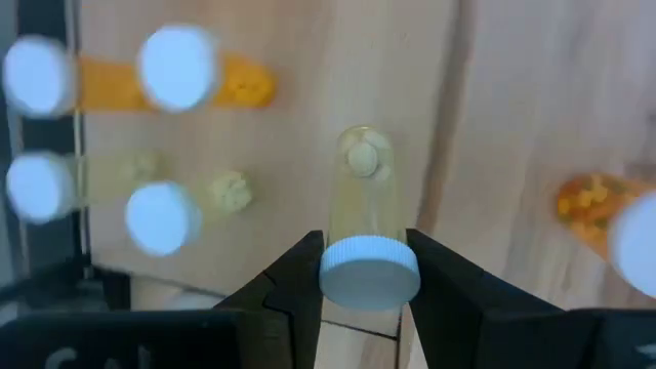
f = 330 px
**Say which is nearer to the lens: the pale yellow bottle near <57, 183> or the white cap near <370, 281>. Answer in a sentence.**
In this photo, of the pale yellow bottle near <57, 183> and the white cap near <370, 281>, the one closer to the camera is the white cap.

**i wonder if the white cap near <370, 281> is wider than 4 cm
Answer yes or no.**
No

